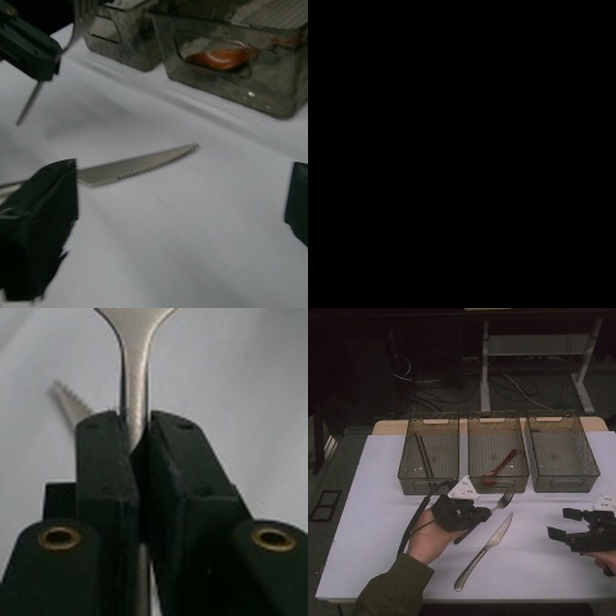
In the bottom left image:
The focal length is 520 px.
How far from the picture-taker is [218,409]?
23.1cm

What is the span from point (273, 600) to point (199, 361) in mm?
192

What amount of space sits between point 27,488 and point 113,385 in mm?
62

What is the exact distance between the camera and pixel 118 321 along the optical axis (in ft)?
0.303

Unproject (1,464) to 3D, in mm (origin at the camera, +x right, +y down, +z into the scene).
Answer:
(-61, 1, 203)

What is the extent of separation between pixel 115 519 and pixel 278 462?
0.518 feet

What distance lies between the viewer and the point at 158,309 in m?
0.092

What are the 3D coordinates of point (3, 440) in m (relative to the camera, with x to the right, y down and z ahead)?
(-0.062, -0.009, 0.208)

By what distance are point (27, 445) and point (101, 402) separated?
1.50 inches

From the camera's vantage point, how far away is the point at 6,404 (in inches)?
8.50

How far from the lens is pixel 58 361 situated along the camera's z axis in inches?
9.08

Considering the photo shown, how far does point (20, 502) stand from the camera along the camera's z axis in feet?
0.646

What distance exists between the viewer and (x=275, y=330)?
0.258 m

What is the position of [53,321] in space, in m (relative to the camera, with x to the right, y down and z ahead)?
(-0.048, -0.068, 0.242)

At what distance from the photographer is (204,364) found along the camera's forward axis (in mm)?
242

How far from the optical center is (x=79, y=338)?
239 mm
